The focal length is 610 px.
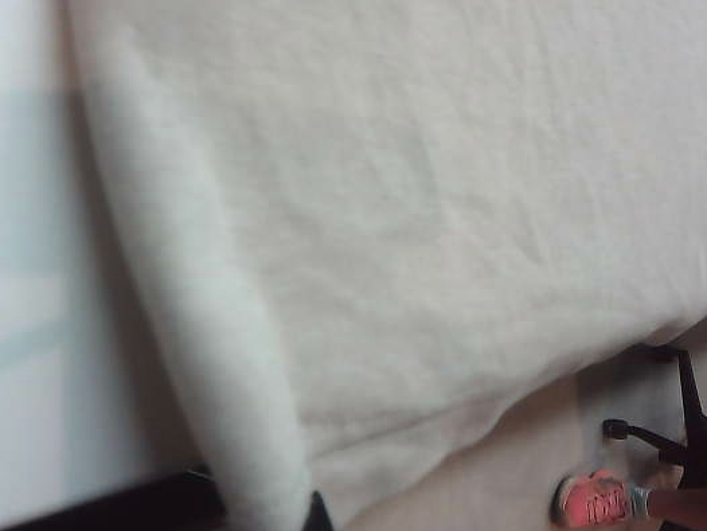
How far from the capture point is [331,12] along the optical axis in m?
0.122

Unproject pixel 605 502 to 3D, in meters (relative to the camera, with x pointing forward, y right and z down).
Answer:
(1.564, 0.640, 0.601)

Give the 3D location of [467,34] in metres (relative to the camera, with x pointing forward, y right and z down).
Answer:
(0.152, 0.028, -0.057)

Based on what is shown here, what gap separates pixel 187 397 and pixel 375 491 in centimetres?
5.6

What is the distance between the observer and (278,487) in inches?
3.72

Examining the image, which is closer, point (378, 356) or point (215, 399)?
point (215, 399)

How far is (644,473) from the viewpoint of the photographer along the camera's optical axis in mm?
1827

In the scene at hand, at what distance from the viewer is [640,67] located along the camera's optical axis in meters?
0.220

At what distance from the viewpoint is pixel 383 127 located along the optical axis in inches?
5.17

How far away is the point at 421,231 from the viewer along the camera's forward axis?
0.139 meters

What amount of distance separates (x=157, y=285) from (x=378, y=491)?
0.231ft

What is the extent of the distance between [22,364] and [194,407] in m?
0.026

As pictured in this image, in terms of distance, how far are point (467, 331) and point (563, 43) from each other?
9.6cm

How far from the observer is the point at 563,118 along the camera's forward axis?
183 millimetres

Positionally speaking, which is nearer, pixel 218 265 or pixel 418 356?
pixel 218 265

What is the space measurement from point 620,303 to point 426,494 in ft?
3.521

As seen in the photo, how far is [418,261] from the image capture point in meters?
0.138

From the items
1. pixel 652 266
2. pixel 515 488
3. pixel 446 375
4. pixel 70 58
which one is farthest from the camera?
pixel 515 488

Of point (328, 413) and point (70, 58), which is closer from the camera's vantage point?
point (70, 58)

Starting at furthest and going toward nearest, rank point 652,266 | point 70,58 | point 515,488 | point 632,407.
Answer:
point 632,407
point 515,488
point 652,266
point 70,58

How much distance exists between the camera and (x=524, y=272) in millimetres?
167

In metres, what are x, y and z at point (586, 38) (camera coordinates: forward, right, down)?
(0.193, 0.073, -0.071)

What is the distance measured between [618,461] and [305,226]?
185.6 cm
